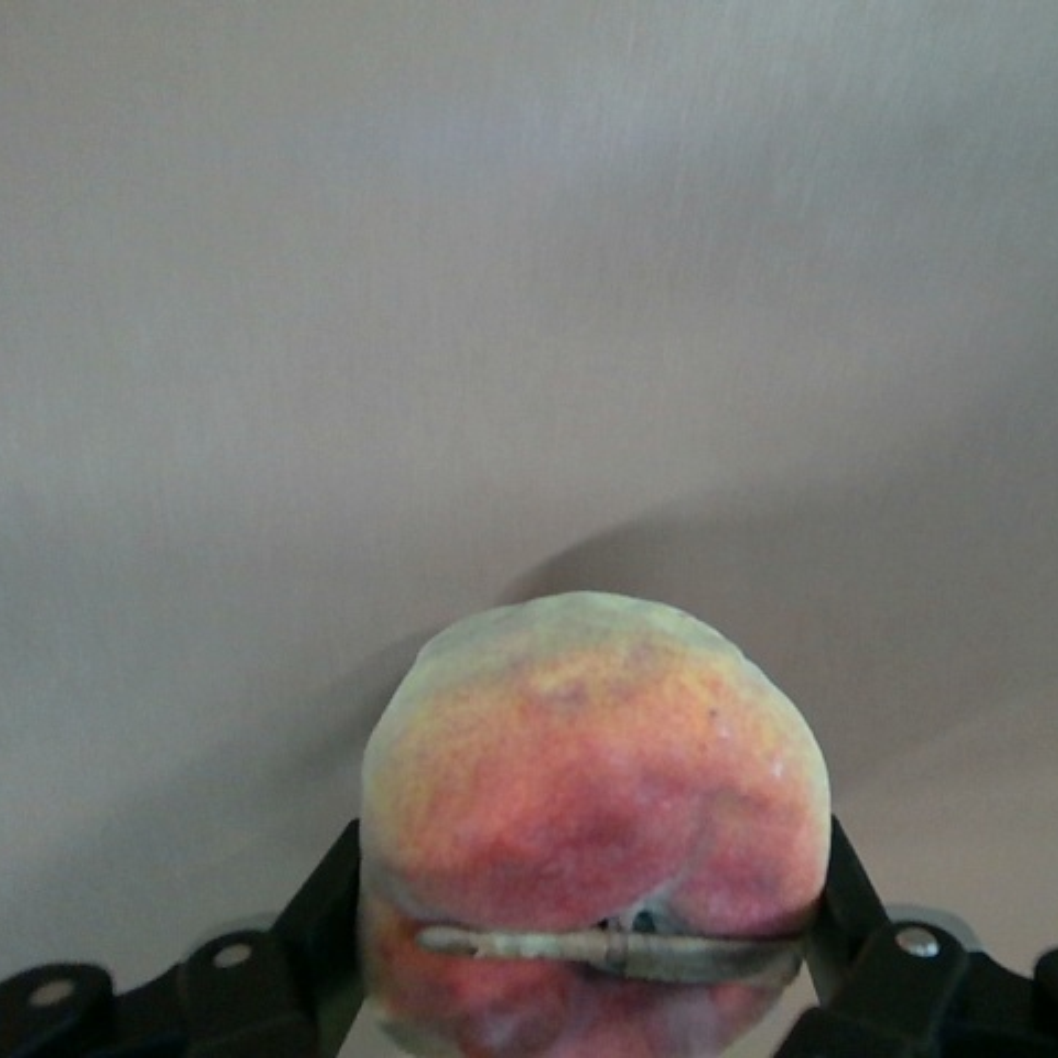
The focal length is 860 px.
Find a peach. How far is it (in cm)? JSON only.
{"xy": [585, 761], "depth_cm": 10.7}
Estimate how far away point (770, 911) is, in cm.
11.4
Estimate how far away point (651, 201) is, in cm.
15.6
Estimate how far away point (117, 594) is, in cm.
15.5
